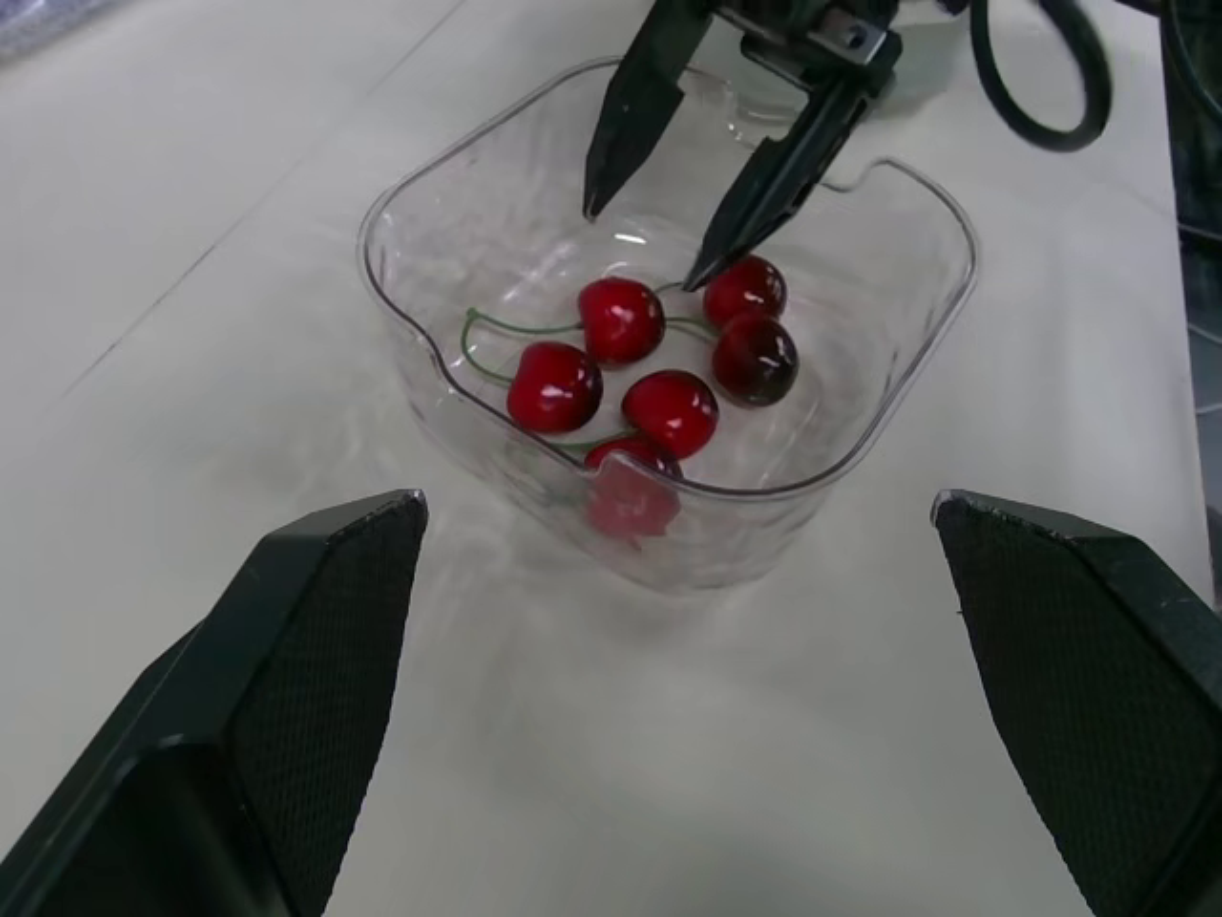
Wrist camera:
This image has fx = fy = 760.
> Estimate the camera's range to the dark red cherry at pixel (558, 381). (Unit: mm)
About 253 mm
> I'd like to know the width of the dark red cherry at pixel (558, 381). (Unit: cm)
About 3.0 cm
